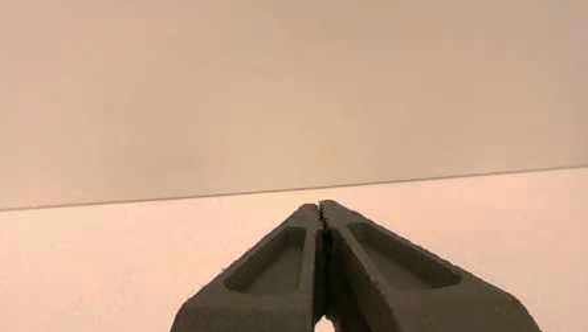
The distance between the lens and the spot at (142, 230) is 64.7 cm.
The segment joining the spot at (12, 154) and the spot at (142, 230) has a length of 16.2 cm.
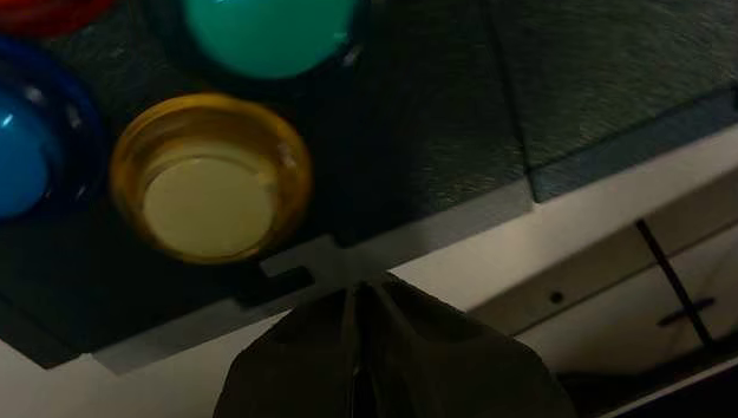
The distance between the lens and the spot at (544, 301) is 39.9 cm.
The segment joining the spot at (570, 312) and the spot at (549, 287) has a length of 3.2 cm.
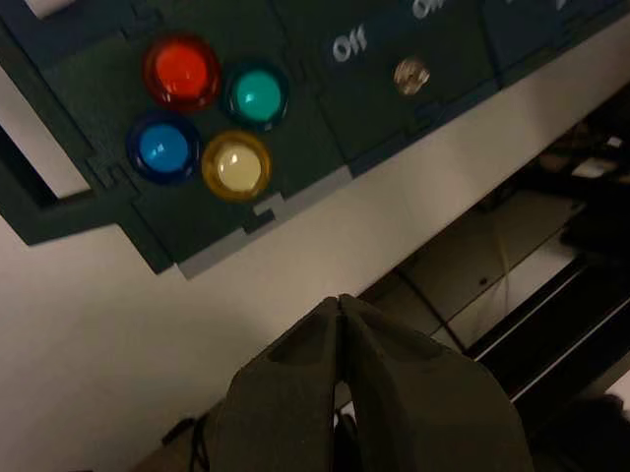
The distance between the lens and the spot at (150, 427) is 32.3 cm.
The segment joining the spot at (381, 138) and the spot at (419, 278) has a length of 28.2 cm.
